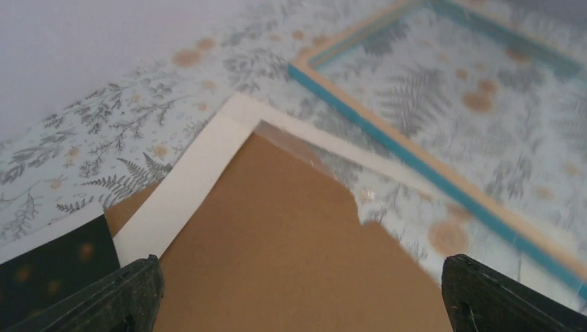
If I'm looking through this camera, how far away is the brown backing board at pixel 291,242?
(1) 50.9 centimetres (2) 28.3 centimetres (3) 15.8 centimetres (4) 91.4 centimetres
(2) 28.3 centimetres

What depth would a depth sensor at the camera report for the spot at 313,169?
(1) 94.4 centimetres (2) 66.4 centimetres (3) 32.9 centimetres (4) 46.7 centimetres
(3) 32.9 centimetres

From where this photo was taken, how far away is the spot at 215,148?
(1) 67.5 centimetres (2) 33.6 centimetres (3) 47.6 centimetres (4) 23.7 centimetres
(2) 33.6 centimetres

